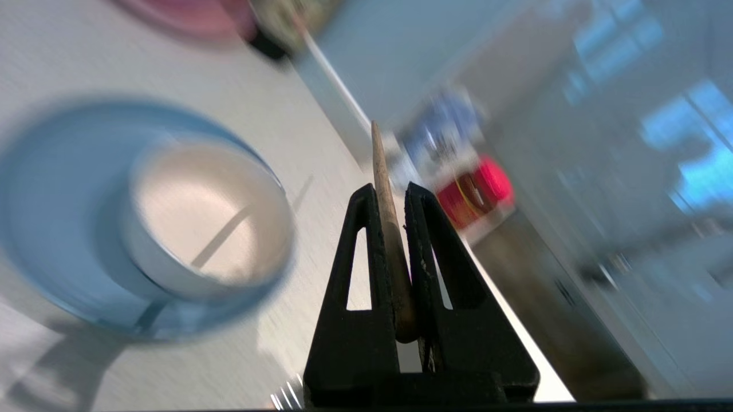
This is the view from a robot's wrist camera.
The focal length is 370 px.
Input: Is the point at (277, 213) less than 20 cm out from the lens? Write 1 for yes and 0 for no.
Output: 0
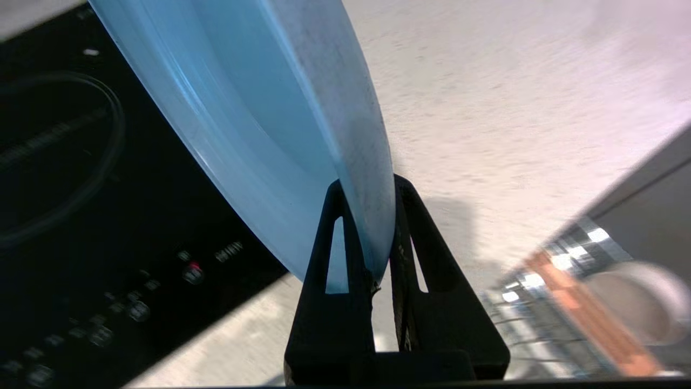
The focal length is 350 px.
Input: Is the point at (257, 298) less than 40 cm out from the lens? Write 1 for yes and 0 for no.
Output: 1
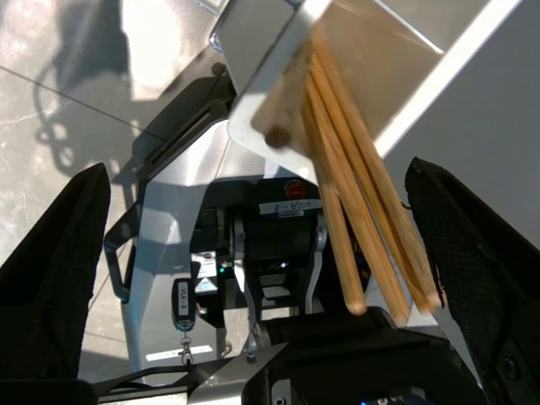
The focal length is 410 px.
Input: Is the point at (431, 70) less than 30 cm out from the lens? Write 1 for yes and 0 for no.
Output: 1
